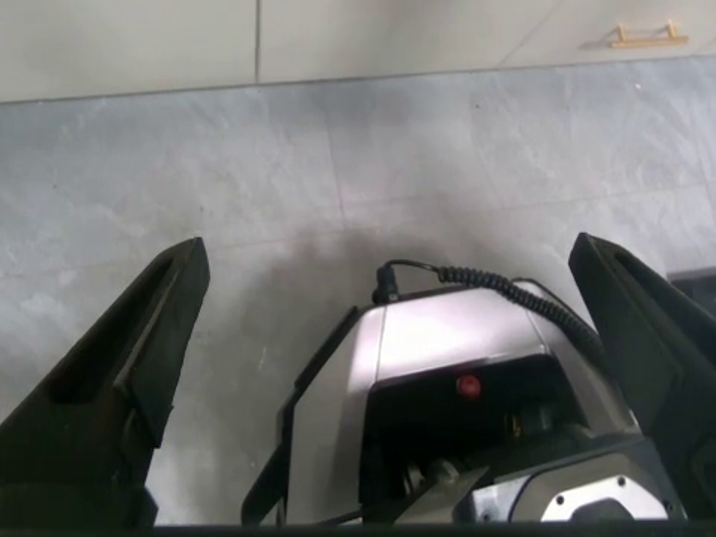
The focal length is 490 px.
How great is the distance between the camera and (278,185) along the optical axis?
2.748ft

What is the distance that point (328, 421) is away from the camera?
586mm

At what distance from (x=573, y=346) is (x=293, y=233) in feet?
1.543

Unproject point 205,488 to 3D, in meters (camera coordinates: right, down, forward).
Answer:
(-0.244, 0.351, 0.765)

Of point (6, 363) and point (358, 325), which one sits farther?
point (6, 363)

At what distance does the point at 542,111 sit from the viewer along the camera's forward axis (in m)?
0.967

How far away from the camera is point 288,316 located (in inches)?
32.20

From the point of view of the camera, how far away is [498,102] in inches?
37.28

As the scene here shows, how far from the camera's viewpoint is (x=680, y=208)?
1.022m

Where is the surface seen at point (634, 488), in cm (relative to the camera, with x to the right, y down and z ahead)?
(23.9, 19.0, 41.6)

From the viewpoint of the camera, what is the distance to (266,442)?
0.791 meters

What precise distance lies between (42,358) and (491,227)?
784 mm

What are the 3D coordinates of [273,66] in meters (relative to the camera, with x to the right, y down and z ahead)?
(-0.119, -0.284, 0.685)

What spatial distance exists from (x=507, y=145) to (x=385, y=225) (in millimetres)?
298

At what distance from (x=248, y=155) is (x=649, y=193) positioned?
0.812 metres

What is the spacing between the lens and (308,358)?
0.818m

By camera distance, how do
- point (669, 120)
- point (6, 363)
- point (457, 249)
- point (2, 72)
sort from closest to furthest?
point (2, 72), point (6, 363), point (457, 249), point (669, 120)

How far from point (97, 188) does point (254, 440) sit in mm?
478

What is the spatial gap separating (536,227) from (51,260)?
2.767 feet

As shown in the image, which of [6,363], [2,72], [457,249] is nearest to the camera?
[2,72]

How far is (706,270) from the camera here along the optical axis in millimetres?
1017

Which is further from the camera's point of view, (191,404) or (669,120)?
(669,120)

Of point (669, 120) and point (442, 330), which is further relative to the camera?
point (669, 120)
